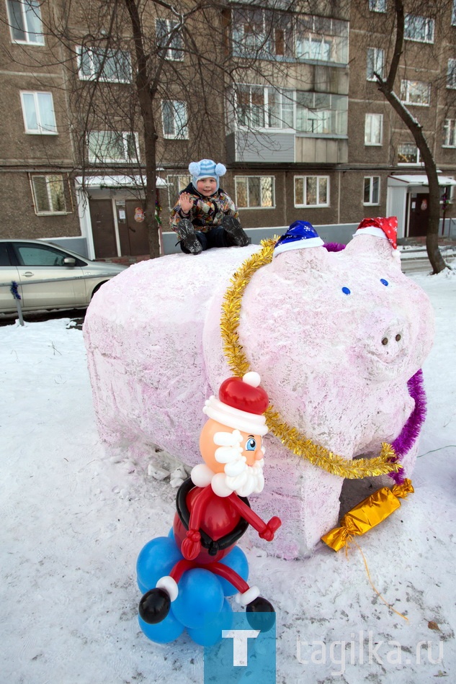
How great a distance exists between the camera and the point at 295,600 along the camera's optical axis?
6.15 ft

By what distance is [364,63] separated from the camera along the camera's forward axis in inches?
655

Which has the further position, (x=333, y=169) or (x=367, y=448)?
(x=333, y=169)

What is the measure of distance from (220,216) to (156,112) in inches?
228

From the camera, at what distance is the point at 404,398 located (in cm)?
226

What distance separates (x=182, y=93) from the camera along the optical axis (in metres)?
6.76

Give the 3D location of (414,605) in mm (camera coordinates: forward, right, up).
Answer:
(1843, 791, -1119)

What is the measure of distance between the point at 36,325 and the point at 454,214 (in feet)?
69.4

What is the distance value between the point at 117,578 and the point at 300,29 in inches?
321

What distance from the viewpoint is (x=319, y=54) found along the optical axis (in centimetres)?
1531

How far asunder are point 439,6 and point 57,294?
8200 millimetres

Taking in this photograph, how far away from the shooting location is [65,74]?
12.7 metres

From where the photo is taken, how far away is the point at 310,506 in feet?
6.45

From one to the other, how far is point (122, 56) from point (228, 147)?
33.1ft

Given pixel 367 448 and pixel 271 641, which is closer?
pixel 271 641

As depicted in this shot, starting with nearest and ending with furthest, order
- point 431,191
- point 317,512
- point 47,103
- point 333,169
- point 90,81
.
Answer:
point 317,512, point 90,81, point 431,191, point 47,103, point 333,169

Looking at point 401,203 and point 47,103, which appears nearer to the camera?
point 47,103

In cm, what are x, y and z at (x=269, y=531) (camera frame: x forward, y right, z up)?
(157, 15, -69)

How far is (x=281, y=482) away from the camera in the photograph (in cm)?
195

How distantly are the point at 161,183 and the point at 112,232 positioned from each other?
300cm

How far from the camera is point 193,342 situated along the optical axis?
7.01 ft

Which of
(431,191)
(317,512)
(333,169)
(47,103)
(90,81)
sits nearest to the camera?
(317,512)

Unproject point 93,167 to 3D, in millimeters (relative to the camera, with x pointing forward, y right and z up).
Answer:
(7207, -2233, 2895)
